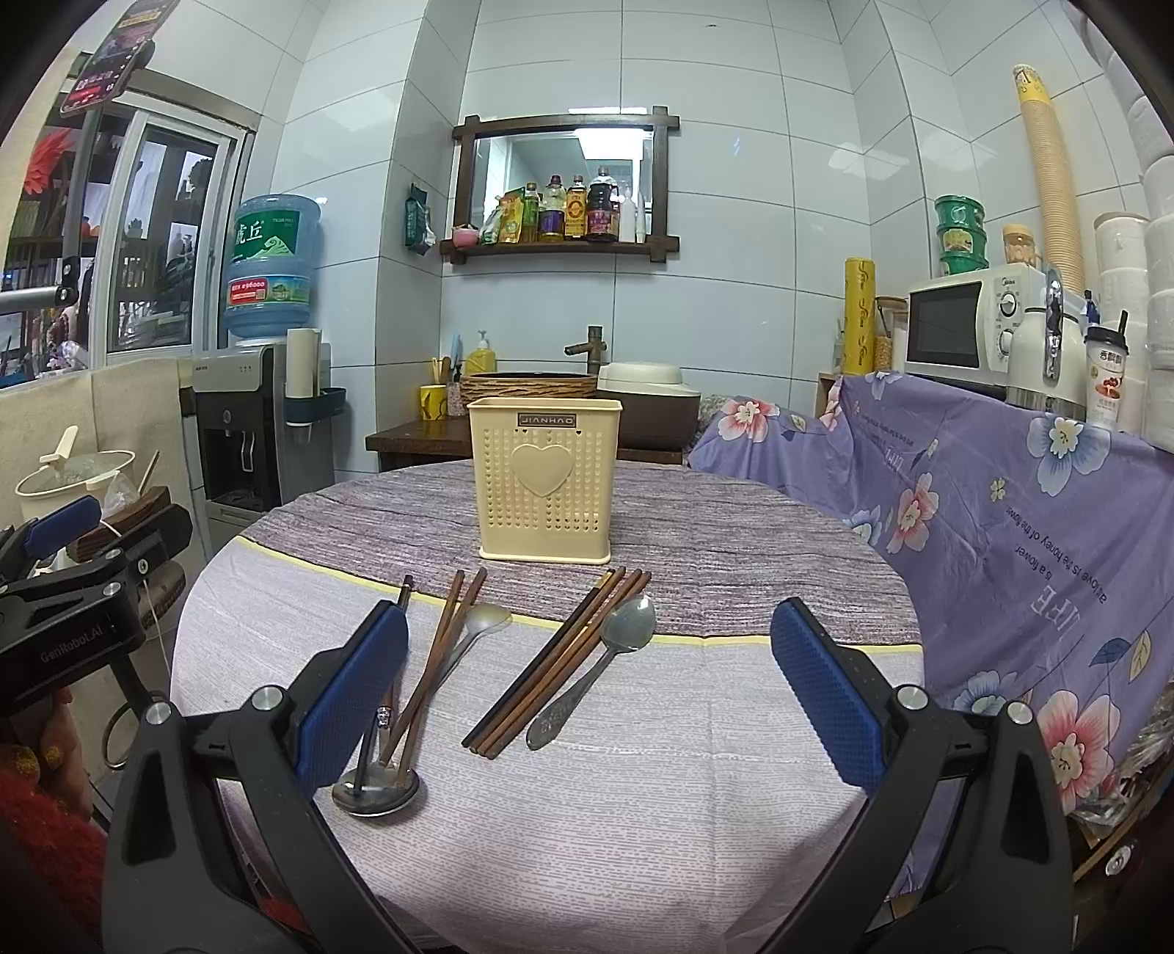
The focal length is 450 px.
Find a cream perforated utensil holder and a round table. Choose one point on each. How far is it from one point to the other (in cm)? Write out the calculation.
Cream perforated utensil holder: pixel (545, 481), depth: about 41.6 cm
Round table: pixel (587, 806), depth: about 17.3 cm
Offset in the image plane: about 15.6 cm
Depth offset = 41.6 - 17.3 = 24.3 cm
Total distance = sqrt(offset in the image plane^2 + depth offset^2) = sqrt(15.6^2 + 24.3^2) = 28.9 cm
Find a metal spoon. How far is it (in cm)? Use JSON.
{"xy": [599, 665], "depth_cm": 28.7}
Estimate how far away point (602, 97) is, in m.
1.161
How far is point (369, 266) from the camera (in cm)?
101.2
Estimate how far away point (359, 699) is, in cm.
7.7
